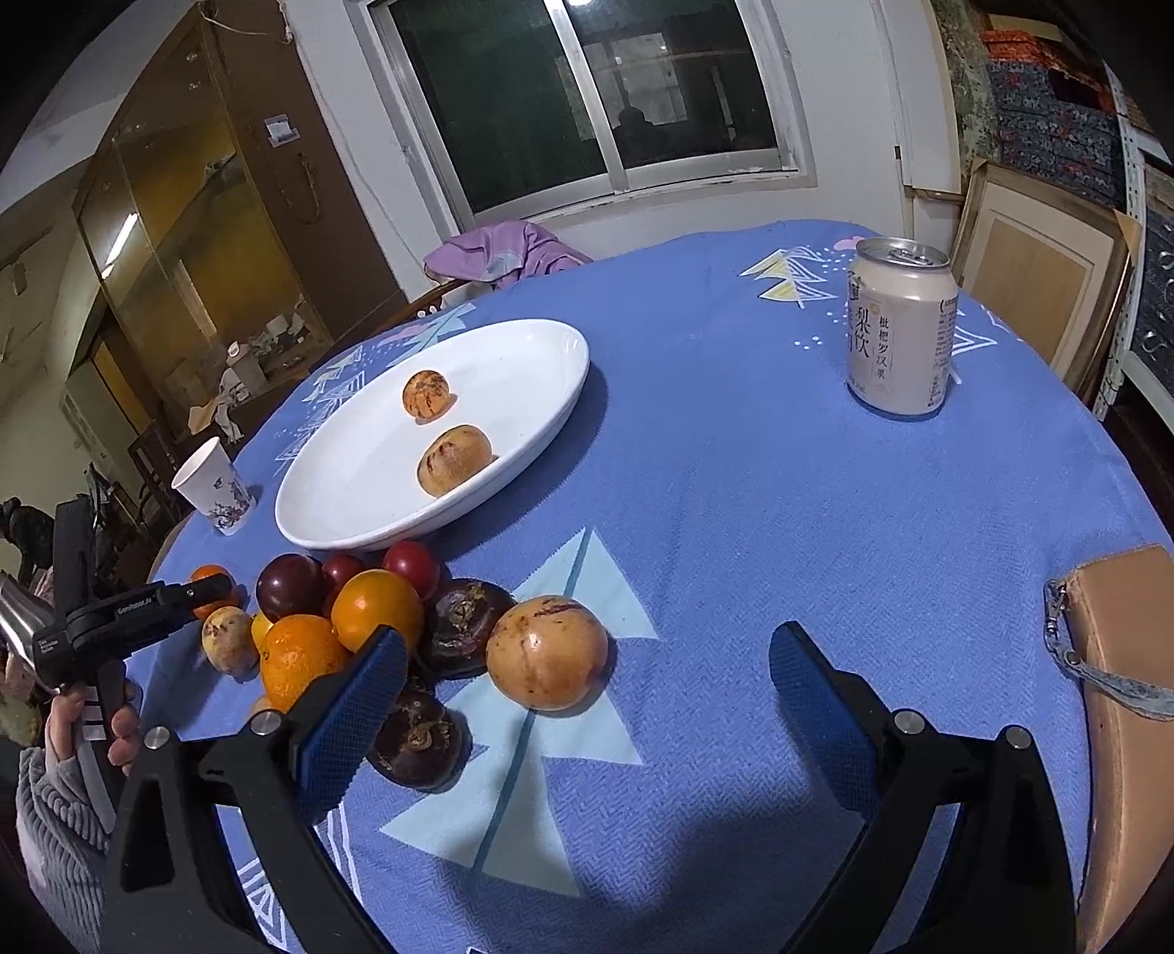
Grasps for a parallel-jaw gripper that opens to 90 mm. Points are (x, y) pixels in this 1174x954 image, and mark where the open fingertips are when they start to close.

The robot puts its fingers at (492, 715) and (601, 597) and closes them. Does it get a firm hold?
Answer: Yes

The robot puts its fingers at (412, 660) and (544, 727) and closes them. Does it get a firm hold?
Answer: No

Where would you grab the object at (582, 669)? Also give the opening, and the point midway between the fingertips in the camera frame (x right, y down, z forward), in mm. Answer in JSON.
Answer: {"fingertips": [[491, 718], [622, 609]], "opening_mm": 67, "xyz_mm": [-13, 63, 164]}

